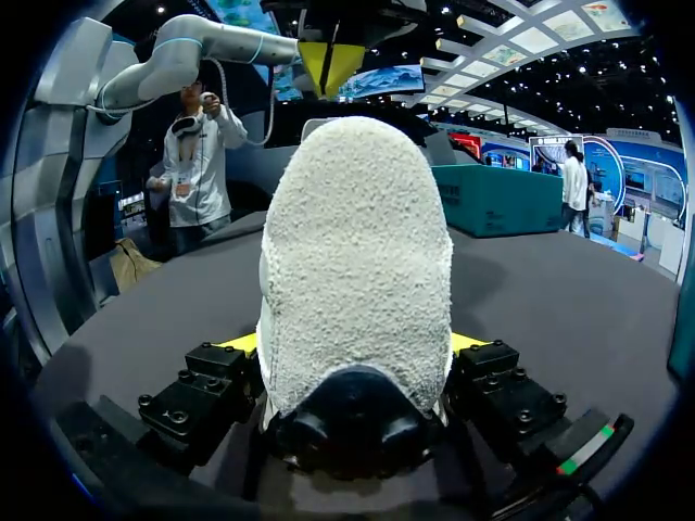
Taking the shoe seen at (356, 270) as the reference, the point at (470, 328) is farther away by 3.9 inches.
